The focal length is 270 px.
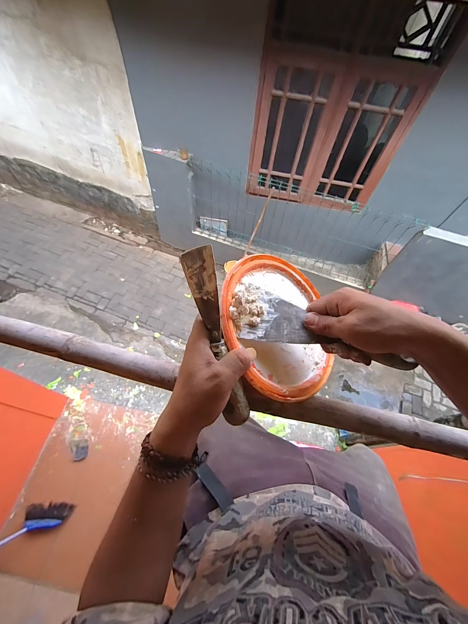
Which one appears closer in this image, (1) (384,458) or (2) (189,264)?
(2) (189,264)

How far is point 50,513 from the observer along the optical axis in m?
2.029

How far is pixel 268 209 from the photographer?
267.3cm

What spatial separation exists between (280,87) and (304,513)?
8.320ft

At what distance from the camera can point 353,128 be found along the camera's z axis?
84.81 inches

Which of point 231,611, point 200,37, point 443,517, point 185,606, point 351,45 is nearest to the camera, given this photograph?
point 231,611

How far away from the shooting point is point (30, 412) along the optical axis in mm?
2030

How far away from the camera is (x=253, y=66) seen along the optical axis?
1.910 metres

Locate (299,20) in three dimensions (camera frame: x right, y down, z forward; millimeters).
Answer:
(387, -1734, 1579)

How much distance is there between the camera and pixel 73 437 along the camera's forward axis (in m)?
2.250

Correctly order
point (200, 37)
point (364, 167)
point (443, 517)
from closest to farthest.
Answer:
point (443, 517)
point (200, 37)
point (364, 167)

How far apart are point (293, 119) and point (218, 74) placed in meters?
0.665

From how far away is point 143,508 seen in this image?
9.70 inches

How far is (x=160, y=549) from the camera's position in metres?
0.254

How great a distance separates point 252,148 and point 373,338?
262.0 centimetres

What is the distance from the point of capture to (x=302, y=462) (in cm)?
51.7

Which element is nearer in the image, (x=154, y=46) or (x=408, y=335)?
(x=408, y=335)

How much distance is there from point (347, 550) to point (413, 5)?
256.3 centimetres

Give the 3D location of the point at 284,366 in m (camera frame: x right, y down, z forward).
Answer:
(0.058, 0.063, 0.306)

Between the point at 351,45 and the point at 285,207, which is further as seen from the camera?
the point at 285,207

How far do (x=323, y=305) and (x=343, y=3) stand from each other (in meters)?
2.070

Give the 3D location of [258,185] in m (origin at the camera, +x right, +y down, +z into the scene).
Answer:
(0.235, -1.221, 2.560)

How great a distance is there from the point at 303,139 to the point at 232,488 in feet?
8.612
